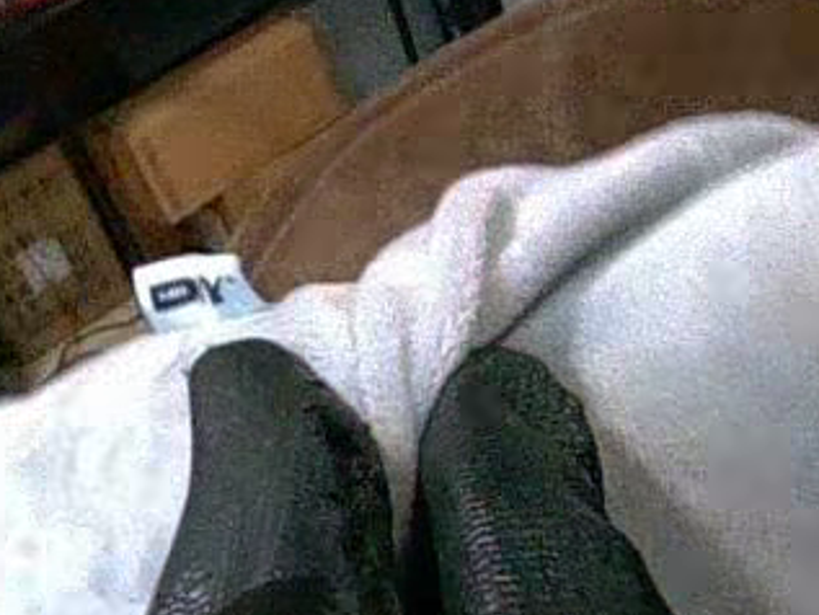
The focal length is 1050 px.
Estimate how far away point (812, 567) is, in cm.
8.8
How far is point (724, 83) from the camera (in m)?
0.602
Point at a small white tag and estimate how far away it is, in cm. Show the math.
Position in the image: (187, 290)
Opposite edges: (140, 302), (243, 279)
Size in the image = sqrt((243 - 140)^2 + (302 - 279)^2) = 106 px
Physical size ≈ 1.3 cm
Distance from the camera = focal length * physical size / size in the image = 1050 * 1.3 / 106 = 12.9 cm
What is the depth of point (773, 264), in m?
0.089
